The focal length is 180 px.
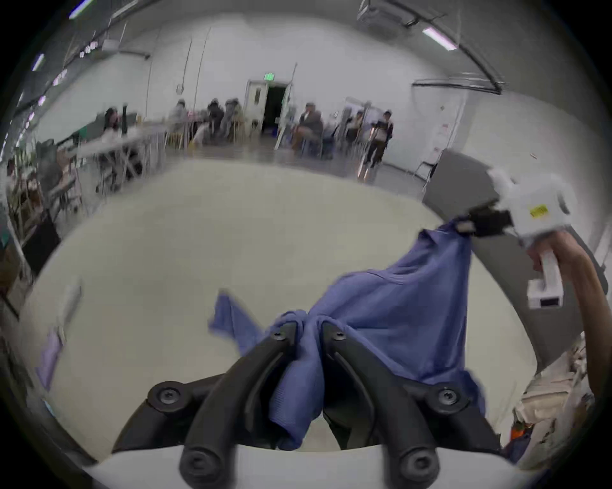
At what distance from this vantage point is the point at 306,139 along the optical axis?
3.62 meters

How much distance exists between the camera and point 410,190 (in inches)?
157.91

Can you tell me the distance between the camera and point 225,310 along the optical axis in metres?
0.31

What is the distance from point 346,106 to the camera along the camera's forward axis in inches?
203.47

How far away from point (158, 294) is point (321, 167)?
3.65 meters

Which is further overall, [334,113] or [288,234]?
[334,113]

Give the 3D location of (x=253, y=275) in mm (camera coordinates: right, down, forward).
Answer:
(-119, 69, 394)

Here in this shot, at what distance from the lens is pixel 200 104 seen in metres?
4.48

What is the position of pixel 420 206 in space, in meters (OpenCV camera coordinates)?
(0.840, -0.282, 1.145)

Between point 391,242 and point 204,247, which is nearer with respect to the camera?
point 204,247

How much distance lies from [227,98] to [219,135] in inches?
109.18

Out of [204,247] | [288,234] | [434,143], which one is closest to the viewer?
[204,247]

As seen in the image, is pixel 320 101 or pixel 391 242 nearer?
pixel 391 242

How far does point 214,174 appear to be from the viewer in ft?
2.67

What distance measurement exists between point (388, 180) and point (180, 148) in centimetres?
525.9

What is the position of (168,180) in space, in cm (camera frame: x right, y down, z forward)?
(-68.2, -31.9, 69.1)

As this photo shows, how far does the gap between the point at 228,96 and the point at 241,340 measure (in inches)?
287.73

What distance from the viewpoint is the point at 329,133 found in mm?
4055

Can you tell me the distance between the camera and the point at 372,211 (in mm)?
819

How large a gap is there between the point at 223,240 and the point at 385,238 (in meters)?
0.55

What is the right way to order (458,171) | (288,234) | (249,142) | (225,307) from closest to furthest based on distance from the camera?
(225,307) → (288,234) → (458,171) → (249,142)

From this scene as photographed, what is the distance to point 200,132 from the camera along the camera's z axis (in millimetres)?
3232

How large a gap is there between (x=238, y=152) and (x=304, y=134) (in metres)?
1.45
